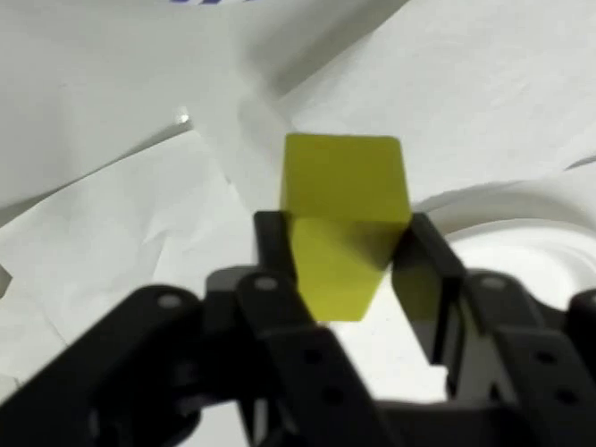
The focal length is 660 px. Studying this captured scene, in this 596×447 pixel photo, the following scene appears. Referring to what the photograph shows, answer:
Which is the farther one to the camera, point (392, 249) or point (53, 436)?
point (392, 249)

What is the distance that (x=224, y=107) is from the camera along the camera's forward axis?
303mm

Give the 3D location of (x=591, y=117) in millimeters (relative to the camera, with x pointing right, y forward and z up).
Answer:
(149, 355, 55)

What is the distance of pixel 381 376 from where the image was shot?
0.454 metres

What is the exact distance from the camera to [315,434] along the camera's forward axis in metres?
0.082

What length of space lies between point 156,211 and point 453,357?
221mm

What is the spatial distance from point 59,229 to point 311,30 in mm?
158

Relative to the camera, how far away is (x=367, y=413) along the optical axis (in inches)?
3.46

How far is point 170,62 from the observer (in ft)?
0.927

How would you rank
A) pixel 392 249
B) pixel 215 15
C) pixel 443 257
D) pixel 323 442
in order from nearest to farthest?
pixel 323 442
pixel 443 257
pixel 392 249
pixel 215 15

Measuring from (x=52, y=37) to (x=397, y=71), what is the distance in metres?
0.150

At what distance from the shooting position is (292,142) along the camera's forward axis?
17.1 centimetres

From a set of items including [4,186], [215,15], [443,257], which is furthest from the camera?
[4,186]

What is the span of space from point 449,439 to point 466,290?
0.139 feet

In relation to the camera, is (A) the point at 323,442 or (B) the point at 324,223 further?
(B) the point at 324,223

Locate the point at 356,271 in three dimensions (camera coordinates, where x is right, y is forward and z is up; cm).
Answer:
(1.5, 17.5, -1.2)

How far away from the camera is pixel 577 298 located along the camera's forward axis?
0.425ft

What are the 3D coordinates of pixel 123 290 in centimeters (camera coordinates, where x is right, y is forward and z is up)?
(-9.6, 35.5, -3.7)

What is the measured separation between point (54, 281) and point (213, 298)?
9.40 inches

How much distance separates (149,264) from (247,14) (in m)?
0.145

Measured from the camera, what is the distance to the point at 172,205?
330 millimetres

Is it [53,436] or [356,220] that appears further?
[356,220]

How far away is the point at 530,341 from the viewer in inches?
4.24
